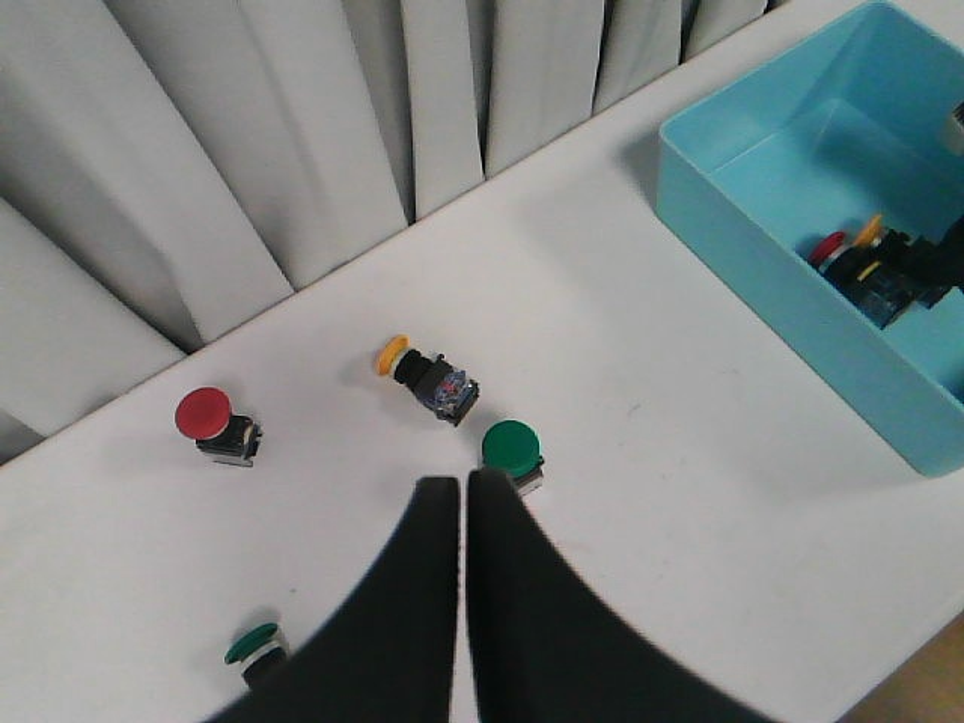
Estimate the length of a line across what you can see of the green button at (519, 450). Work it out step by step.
True size ~ 4.0 cm
Endpoints: (485, 435), (539, 460)
Size in the image = sqrt((539 - 485)**2 + (460 - 435)**2) = 60 px
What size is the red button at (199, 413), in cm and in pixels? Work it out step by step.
True size ~ 3.8 cm
Endpoints: (175, 413), (229, 413)
Size in the image = 229 - 175 = 54 px
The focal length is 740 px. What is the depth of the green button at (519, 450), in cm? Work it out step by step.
Depth = focal length * true size / size in the image = 740 * 4.0 / 60 = 49.3 cm
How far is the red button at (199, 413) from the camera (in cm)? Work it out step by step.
Depth = focal length * true size / size in the image = 740 * 3.8 / 54 = 52.1 cm
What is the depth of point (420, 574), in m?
0.084
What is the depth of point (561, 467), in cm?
55.5
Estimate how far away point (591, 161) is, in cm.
68.7
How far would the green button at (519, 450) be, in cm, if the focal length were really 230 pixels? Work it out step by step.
Depth = focal length * true size / size in the image = 230 * 4.0 / 60 = 15.3 cm
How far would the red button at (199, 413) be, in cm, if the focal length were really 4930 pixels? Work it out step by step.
Depth = focal length * true size / size in the image = 4930 * 3.8 / 54 = 346.9 cm
